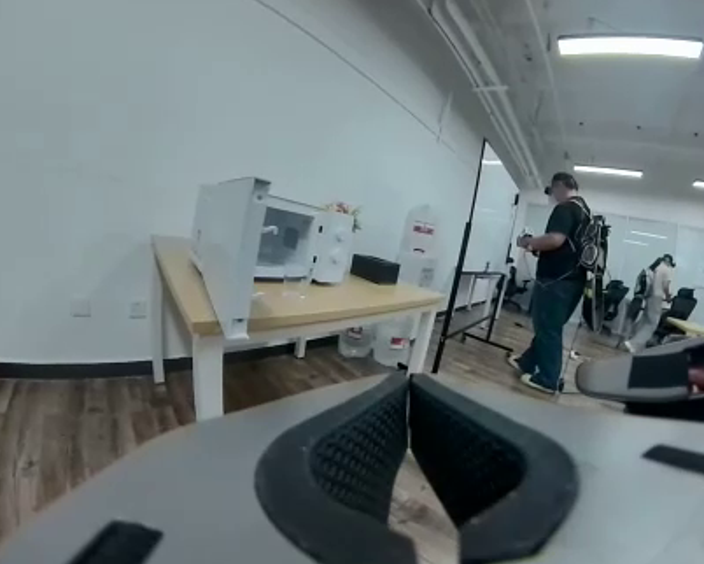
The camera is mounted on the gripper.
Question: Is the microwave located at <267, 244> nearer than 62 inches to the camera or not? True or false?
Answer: true

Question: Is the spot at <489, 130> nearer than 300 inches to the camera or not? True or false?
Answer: true

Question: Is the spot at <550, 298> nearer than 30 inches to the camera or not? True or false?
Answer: false

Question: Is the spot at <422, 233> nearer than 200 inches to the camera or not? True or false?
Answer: true

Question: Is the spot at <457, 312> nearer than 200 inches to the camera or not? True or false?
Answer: true

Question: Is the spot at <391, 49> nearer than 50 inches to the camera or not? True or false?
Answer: false

